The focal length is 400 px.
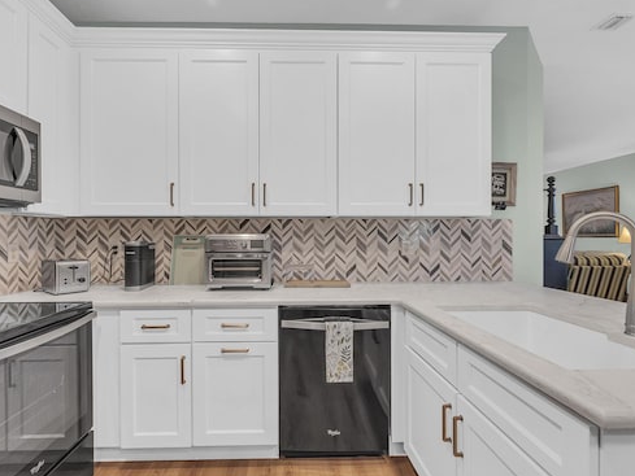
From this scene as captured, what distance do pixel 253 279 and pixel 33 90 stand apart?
1.44 metres

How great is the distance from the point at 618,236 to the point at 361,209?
22.1 ft

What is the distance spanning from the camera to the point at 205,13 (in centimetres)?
246

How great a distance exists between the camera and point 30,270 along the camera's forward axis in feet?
7.40

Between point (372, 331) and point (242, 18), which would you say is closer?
point (372, 331)

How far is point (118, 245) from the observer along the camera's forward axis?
8.22 feet

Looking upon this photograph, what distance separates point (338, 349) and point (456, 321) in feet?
2.30

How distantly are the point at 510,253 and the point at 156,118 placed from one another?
2.39m

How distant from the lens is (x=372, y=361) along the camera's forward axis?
2.05m

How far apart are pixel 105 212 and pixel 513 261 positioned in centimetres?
258

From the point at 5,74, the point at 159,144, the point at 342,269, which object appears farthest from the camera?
the point at 342,269

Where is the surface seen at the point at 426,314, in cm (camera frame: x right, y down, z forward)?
(44, 31, 167)

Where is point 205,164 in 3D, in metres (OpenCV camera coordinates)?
(-0.64, -0.42, 2.25)

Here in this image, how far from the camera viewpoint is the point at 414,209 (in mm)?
2357

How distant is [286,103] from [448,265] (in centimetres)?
148

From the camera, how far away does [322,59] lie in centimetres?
229

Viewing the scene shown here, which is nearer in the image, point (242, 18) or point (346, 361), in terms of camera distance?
point (346, 361)

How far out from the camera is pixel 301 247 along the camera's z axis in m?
2.63

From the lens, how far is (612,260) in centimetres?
430

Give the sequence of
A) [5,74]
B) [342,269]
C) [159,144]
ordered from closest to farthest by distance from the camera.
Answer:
[5,74]
[159,144]
[342,269]

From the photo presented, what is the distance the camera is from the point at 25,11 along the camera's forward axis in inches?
71.0

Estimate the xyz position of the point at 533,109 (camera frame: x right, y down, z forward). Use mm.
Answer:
(1455, -870, 2789)

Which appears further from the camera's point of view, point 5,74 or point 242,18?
point 242,18
